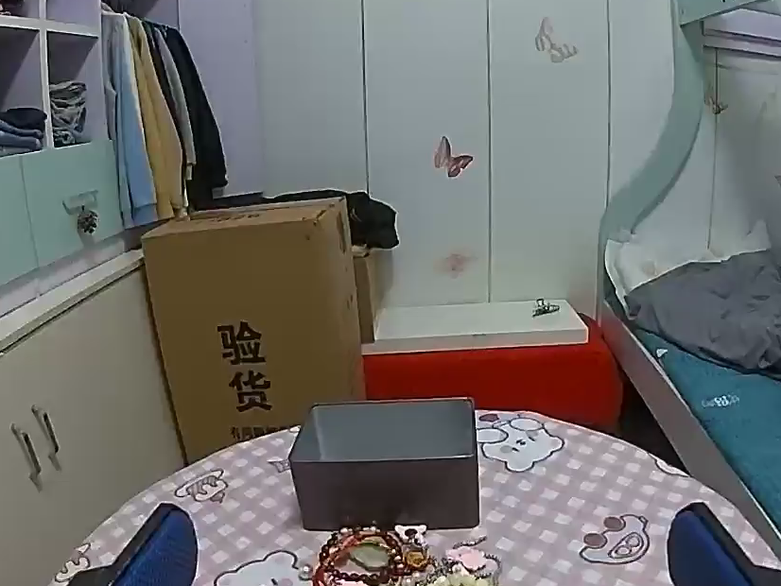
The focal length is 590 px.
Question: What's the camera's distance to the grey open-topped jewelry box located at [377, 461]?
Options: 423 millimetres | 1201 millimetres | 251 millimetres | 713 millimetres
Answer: 423 millimetres

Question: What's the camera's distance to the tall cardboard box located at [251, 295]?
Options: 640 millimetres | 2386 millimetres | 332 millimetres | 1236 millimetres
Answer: 1236 millimetres

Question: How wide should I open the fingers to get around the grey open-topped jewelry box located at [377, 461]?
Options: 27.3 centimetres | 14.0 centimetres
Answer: 14.0 centimetres

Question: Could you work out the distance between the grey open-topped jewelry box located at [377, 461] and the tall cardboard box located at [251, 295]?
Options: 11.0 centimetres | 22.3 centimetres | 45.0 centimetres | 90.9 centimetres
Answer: 90.9 centimetres

